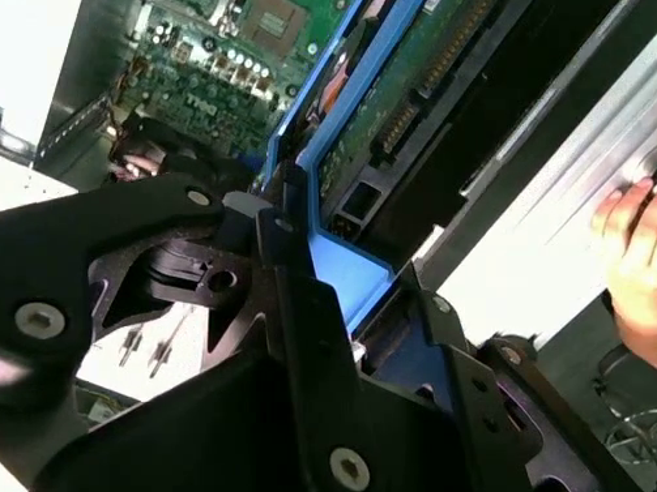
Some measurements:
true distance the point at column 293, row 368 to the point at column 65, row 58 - 266mm
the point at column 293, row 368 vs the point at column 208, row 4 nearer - the point at column 293, row 368
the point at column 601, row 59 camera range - 269mm
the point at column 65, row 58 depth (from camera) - 271mm
